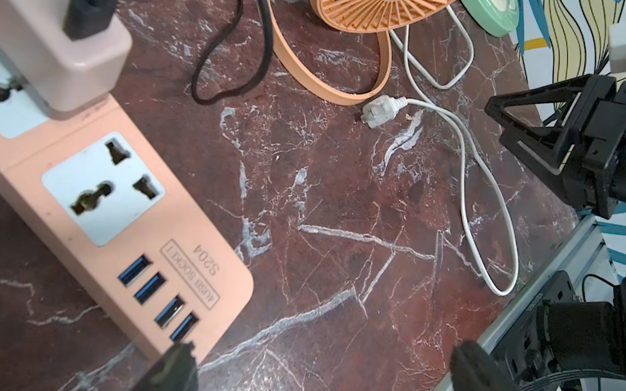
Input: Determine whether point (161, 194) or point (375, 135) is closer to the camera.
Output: Point (161, 194).
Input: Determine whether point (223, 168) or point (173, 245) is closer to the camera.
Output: Point (173, 245).
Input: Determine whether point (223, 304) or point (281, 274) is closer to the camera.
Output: Point (223, 304).
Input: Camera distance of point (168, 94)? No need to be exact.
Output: Close to 0.21 m.
